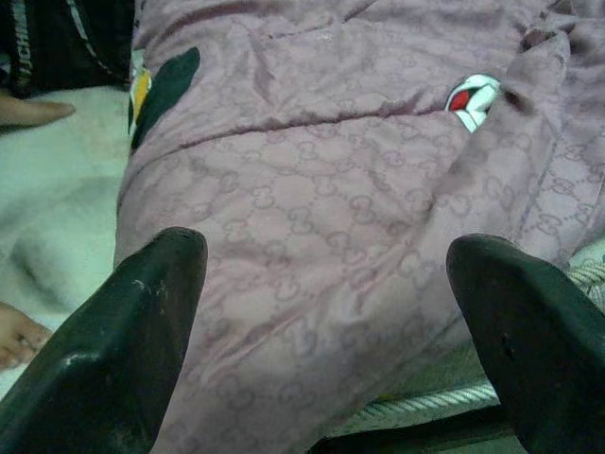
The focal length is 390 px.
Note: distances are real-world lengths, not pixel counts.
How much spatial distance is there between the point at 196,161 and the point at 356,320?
0.456ft

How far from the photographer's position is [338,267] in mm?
178

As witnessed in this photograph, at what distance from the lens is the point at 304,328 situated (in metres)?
0.158

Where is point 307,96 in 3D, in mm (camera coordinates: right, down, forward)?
(3, -91, 268)

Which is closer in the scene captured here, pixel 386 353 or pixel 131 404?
pixel 131 404

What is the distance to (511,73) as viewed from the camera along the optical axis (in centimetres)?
23.3

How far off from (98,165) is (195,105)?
656 mm

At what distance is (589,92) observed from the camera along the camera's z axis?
0.702ft

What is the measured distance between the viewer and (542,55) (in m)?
0.229

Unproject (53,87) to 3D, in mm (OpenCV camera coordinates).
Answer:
(-598, -334, 915)

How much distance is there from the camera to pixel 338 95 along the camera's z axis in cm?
26.8

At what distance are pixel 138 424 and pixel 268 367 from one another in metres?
0.096

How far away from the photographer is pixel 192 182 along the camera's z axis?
0.725ft

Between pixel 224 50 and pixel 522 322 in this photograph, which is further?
pixel 224 50

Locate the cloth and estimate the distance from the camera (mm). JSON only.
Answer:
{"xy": [321, 284], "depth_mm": 173}

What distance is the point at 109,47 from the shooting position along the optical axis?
2.945 feet

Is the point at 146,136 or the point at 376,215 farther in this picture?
the point at 146,136

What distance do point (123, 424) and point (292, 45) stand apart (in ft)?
1.019
